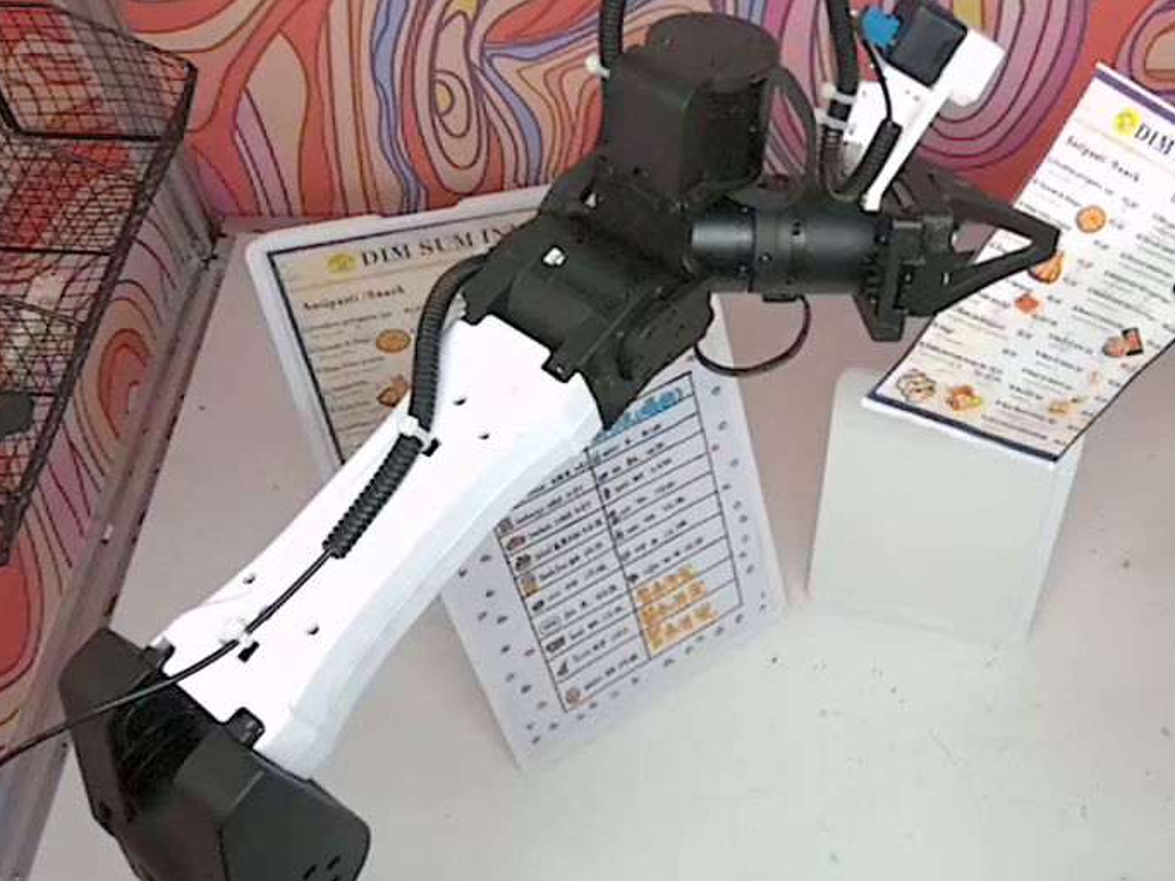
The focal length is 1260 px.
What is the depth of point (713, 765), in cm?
91.1
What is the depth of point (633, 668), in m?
0.897
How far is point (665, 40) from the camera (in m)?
0.524
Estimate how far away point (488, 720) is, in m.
0.845
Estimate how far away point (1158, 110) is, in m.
0.608
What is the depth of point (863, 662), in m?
0.939
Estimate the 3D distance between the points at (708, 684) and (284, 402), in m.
0.364
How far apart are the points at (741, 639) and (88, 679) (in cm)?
55.3
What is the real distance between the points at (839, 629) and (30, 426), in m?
0.559
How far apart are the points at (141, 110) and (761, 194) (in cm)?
55.3
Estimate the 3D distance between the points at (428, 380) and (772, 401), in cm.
38.3
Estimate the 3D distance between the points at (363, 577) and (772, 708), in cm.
52.7
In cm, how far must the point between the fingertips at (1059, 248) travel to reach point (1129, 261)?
5.0
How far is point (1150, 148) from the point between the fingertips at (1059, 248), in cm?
6.6
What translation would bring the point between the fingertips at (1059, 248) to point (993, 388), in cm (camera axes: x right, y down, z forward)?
-2.0, 7.1, 5.9
